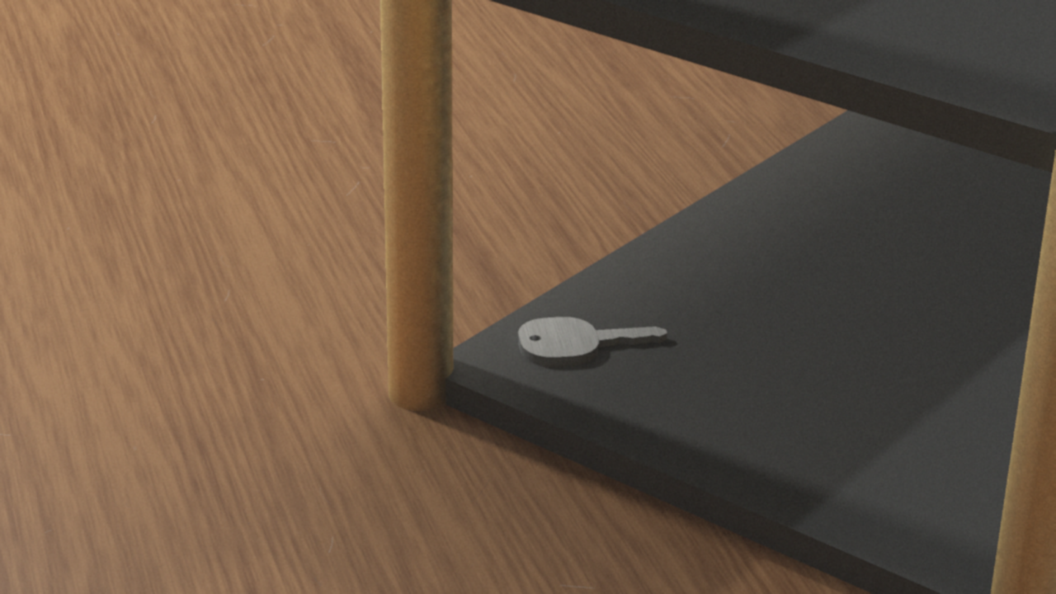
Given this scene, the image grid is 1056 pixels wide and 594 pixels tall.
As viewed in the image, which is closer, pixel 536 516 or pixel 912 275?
pixel 536 516

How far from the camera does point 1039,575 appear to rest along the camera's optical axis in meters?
0.57

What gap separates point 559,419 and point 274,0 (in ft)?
1.34

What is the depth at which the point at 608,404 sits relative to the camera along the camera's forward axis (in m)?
0.69

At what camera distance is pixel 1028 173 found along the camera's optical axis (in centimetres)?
84.7

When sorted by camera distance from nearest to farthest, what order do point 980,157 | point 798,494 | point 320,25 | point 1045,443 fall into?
point 1045,443 → point 798,494 → point 980,157 → point 320,25

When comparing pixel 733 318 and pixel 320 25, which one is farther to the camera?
pixel 320 25

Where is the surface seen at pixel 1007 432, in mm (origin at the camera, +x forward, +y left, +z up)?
(680, -152, -43)

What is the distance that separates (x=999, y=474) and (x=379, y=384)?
0.21 metres

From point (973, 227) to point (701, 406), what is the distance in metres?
0.17

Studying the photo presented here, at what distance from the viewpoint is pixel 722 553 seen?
0.64 meters

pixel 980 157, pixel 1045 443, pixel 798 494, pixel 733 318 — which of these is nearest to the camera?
pixel 1045 443

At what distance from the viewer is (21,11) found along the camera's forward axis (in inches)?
39.75

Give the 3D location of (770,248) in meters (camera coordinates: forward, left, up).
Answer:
(0.788, -0.089, 0.018)

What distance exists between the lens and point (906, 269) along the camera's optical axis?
776mm

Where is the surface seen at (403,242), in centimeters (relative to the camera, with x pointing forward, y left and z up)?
(67.7, 3.9, 1.7)

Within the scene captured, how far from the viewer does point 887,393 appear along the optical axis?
2.297 feet

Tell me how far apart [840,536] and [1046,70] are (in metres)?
0.15

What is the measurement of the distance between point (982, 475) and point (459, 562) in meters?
0.16

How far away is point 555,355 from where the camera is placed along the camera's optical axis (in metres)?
0.71

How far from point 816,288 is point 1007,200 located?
10.9 centimetres

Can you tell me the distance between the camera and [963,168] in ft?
2.79
